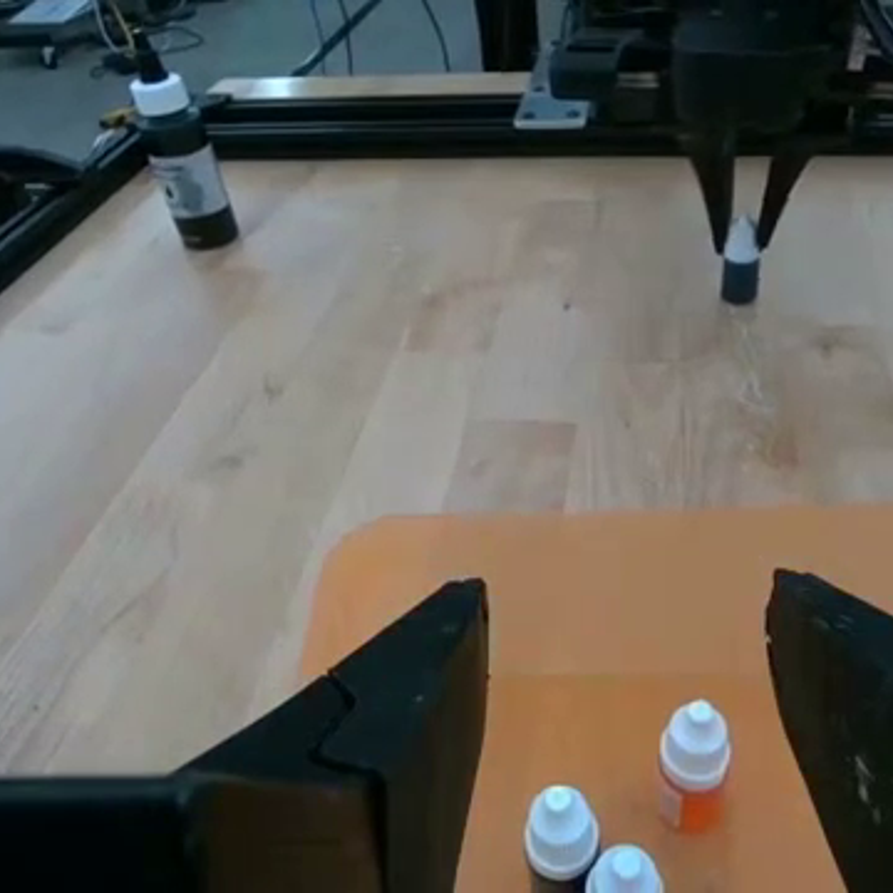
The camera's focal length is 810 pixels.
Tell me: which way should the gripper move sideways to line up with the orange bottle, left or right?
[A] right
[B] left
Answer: [A]
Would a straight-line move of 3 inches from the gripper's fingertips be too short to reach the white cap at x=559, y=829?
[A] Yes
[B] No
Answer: [A]
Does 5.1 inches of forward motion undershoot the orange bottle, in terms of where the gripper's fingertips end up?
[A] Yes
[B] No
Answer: [B]
